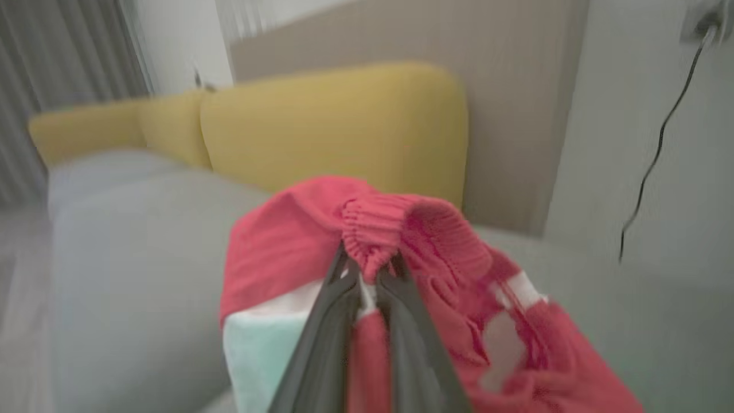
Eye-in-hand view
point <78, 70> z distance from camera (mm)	2286
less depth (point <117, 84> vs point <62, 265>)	point <62, 265>
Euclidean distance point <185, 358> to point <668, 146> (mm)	1123
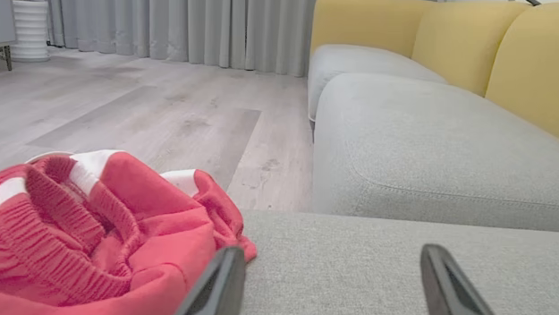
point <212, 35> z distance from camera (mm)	3713
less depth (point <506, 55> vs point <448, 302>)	point <448, 302>
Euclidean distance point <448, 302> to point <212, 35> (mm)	3802
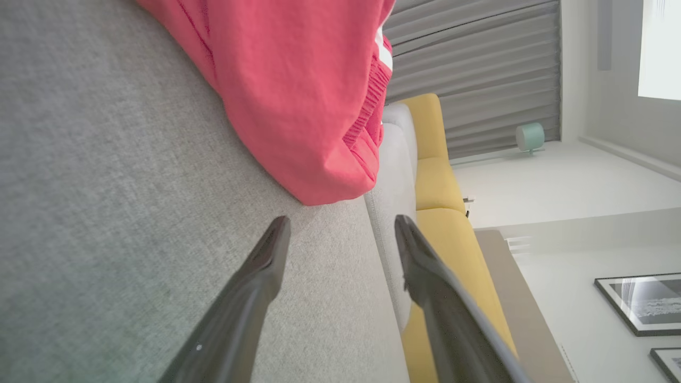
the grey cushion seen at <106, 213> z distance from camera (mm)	90
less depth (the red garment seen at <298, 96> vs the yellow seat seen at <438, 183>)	red garment
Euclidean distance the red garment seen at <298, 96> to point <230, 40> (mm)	35
